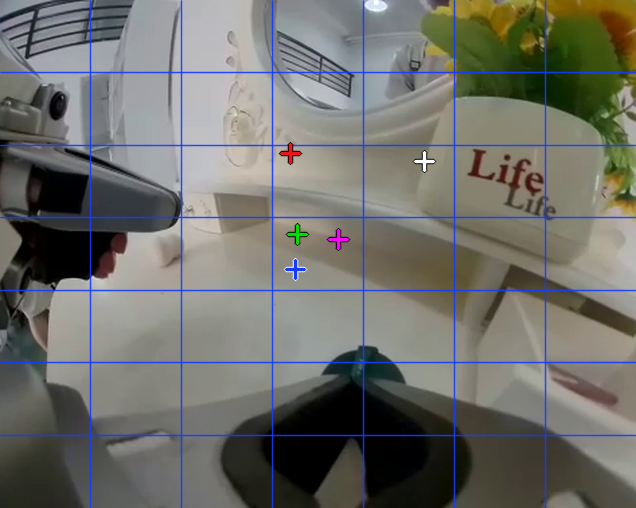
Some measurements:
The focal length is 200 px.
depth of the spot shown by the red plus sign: 33.8 cm
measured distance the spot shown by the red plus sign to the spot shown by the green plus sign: 13.9 cm
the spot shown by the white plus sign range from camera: 20.8 cm
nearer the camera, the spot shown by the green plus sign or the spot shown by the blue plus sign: the spot shown by the blue plus sign
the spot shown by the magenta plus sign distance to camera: 32.4 cm
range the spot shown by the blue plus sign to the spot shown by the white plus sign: 19.9 cm
